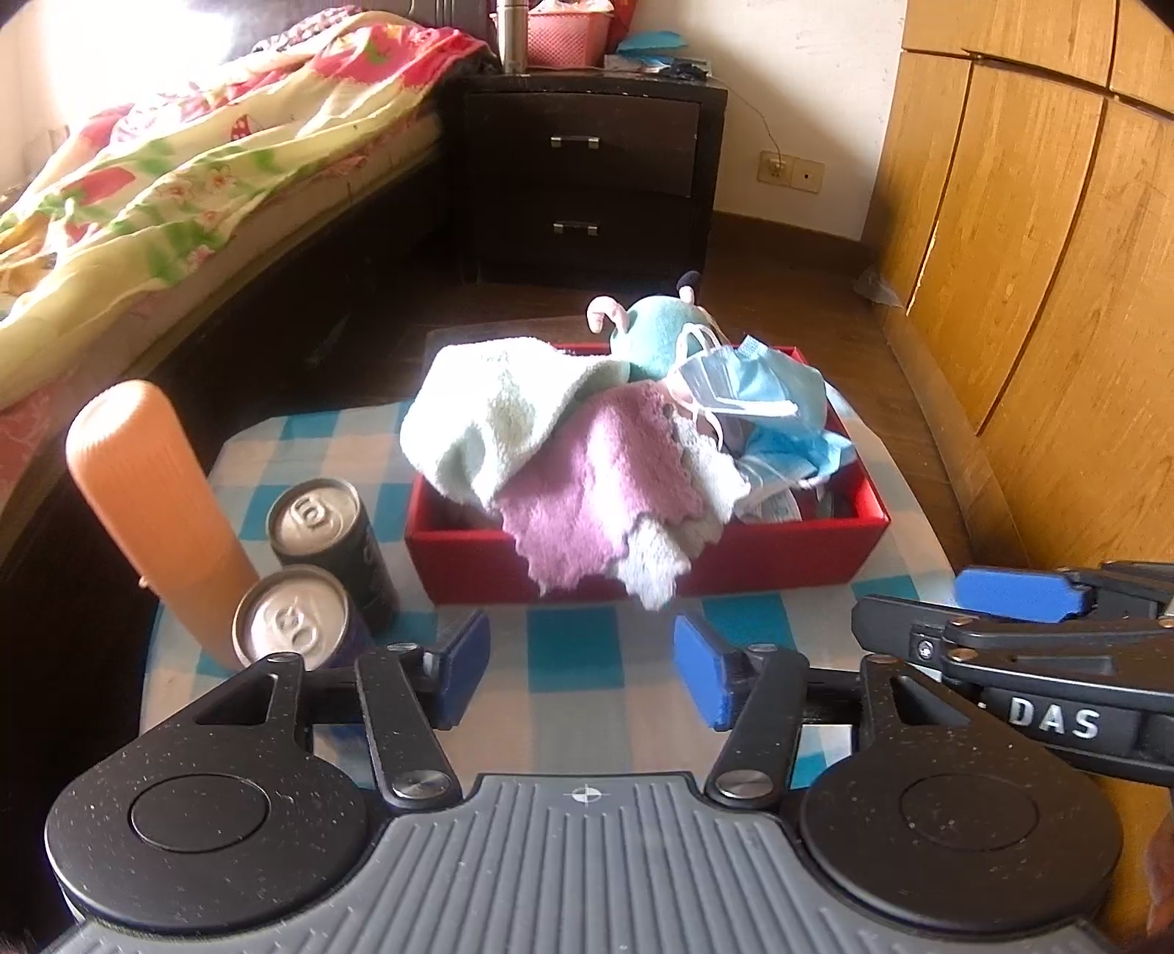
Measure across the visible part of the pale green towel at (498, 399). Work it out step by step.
True size ≈ 10.7 cm
Edges: (421, 473), (553, 347)
Size in the image = √((553 - 421)² + (473 - 347)²) = 182 px
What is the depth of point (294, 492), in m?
0.265
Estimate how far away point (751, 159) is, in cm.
114.8
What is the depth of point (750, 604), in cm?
33.5
